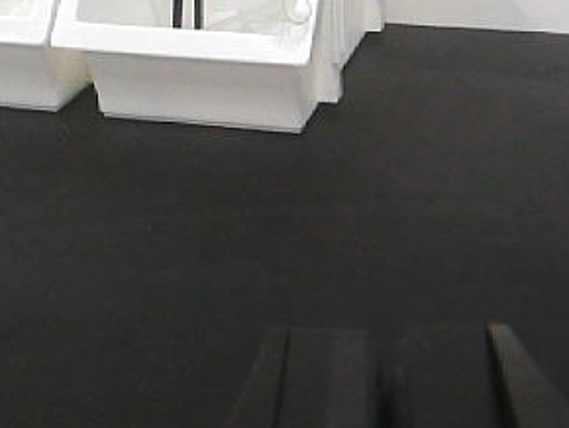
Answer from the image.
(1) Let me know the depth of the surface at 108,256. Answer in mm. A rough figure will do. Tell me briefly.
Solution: About 485 millimeters from the camera.
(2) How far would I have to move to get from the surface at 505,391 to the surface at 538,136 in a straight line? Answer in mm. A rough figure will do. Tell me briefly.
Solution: It comes to 494 millimeters.
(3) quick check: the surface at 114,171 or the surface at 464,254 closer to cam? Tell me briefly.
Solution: Going with the surface at 464,254.
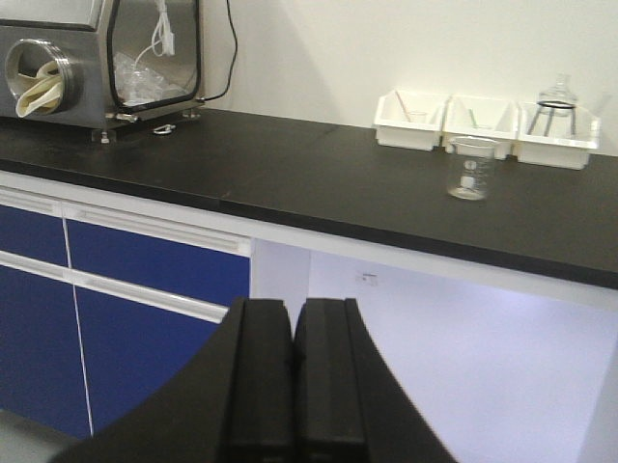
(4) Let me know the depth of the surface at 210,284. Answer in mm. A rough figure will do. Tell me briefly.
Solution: About 835 millimeters from the camera.
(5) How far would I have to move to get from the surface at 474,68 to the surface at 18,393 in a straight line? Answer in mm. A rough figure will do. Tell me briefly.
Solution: It comes to 1369 millimeters.
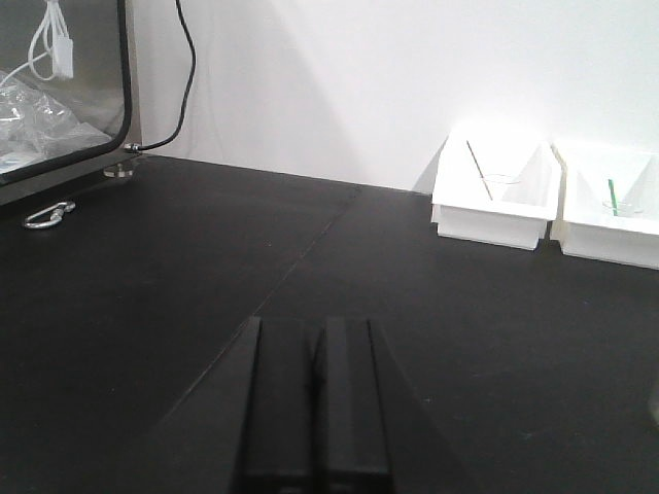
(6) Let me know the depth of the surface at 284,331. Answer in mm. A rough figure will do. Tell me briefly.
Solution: About 108 millimeters from the camera.
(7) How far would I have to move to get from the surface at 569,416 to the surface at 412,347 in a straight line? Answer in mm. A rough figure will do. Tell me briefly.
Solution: It comes to 130 millimeters.
